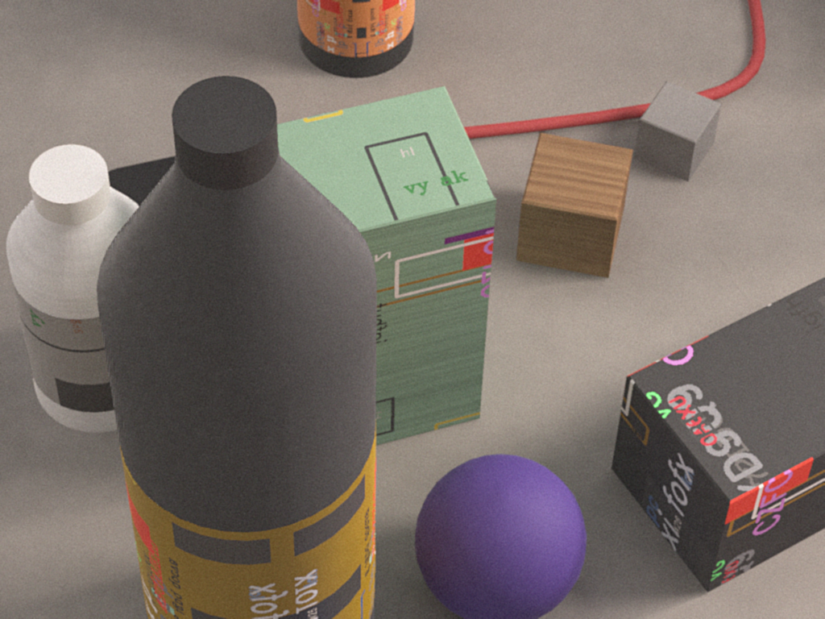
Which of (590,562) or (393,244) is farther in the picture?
(590,562)

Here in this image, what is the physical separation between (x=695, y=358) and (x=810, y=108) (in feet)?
0.744

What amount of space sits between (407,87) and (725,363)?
0.258 metres

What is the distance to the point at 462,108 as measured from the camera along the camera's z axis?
1043 millimetres

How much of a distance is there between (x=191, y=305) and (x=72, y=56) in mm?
445

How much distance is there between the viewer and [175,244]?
63.8 centimetres

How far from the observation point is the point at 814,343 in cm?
87.4

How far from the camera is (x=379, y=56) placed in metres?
1.045

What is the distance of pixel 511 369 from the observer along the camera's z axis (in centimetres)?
94.9

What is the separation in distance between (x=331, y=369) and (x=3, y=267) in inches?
13.99

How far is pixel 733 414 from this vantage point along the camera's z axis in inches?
33.56

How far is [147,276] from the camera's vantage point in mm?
649

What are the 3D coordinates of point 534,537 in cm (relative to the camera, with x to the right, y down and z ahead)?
(4.7, 8.7, 82.5)

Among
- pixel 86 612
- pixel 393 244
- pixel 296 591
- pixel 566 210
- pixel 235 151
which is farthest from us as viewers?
pixel 566 210

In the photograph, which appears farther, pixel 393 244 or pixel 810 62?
pixel 810 62

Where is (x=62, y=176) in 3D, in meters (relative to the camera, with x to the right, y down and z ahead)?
(-0.135, -0.051, 0.834)

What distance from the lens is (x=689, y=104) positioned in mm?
1008
